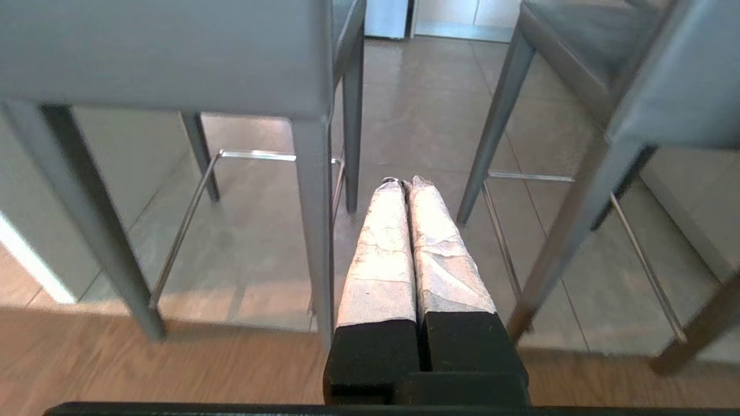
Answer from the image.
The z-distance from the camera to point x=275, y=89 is 0.38 m.
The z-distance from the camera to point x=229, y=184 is 1.12 m.
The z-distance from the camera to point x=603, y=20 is 0.61 m.
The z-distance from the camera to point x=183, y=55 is 0.35 m.
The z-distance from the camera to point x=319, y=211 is 0.49 m.
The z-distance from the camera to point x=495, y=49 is 2.07 m.
